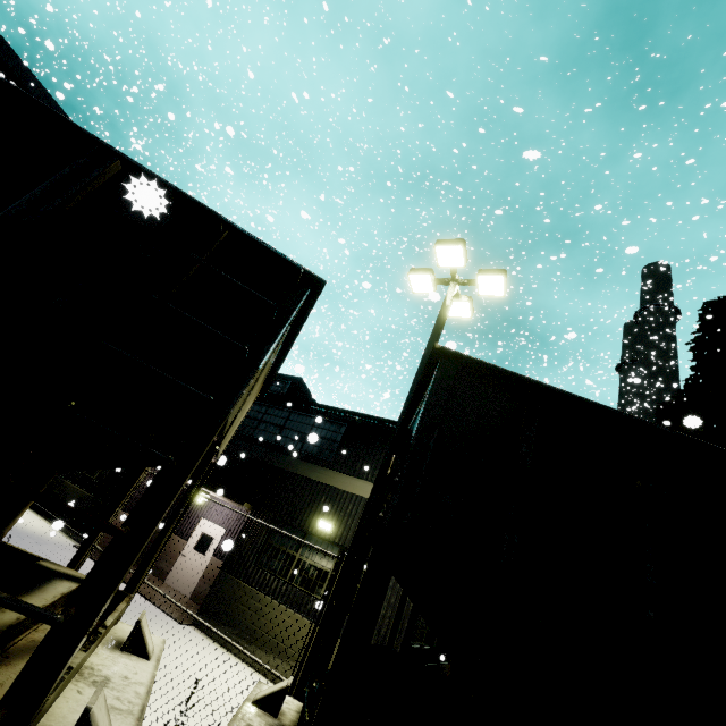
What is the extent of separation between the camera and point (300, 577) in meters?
10.7

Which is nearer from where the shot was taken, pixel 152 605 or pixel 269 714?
pixel 269 714

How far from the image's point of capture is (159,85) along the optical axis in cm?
1099

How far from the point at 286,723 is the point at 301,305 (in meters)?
3.73

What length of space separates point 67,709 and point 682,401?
21.0 m

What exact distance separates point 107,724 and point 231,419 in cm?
179

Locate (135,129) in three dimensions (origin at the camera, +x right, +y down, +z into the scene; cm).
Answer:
(-735, -754, 1173)

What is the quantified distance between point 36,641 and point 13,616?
0.55m

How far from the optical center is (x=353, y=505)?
1134 centimetres

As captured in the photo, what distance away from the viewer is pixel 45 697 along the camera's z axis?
1.47 meters

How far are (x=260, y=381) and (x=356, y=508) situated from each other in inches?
343

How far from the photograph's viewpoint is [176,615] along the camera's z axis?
35.3ft

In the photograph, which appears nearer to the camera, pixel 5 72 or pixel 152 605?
pixel 152 605

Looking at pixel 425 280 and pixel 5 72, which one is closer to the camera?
pixel 425 280

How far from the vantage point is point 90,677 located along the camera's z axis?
257 centimetres

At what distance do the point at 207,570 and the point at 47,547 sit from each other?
5.07 metres

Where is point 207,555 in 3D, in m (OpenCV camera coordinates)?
(-6.05, 7.45, 14.07)

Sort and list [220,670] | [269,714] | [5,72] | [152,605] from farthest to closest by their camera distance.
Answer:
1. [5,72]
2. [152,605]
3. [220,670]
4. [269,714]

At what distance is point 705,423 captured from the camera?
15602mm

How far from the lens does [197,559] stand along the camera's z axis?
554 inches

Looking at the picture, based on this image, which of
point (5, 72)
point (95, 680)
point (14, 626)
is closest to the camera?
point (14, 626)

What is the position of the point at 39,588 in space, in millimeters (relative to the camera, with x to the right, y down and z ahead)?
(-2631, 1829, 2949)

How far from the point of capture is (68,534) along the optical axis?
46.5 ft
